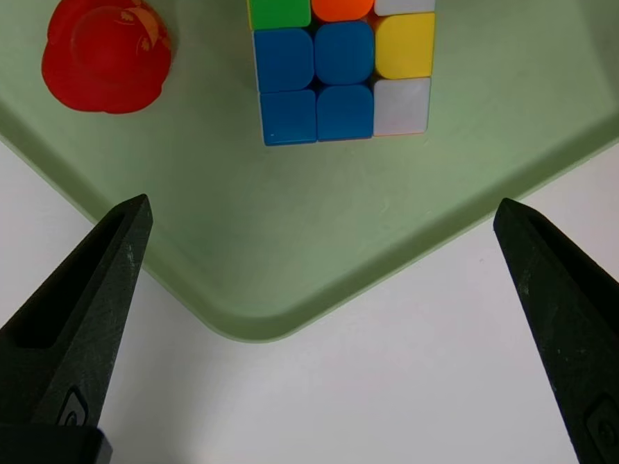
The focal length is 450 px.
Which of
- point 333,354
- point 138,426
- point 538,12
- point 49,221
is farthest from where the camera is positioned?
point 138,426

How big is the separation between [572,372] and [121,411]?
0.283m

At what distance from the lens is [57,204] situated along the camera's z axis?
215 millimetres

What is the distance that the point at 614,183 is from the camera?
0.767ft

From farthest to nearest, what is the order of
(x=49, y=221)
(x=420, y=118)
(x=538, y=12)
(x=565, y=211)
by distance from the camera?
(x=565, y=211), (x=49, y=221), (x=538, y=12), (x=420, y=118)

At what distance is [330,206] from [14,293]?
0.181m

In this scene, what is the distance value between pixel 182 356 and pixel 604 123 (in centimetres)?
25.4

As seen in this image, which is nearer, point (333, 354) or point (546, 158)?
point (546, 158)

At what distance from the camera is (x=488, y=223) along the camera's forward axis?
0.239 metres

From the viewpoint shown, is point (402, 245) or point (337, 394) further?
point (337, 394)

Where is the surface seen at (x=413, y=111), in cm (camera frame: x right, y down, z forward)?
(3.4, -3.9, 14.8)

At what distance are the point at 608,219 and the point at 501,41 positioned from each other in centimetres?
11.7

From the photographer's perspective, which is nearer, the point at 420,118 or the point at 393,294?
the point at 420,118

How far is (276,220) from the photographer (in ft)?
0.747

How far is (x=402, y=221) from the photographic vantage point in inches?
9.20

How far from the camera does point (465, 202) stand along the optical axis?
0.757 feet

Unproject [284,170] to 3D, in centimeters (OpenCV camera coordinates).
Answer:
(-1.2, -2.9, 21.5)

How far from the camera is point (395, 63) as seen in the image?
5.55 inches

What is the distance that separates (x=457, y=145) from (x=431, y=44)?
0.278 feet

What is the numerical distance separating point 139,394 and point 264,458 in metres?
0.104

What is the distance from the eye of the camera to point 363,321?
0.266 meters

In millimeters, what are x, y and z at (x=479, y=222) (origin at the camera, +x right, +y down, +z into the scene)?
(82, -5, 223)

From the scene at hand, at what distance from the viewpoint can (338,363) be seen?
0.281 metres
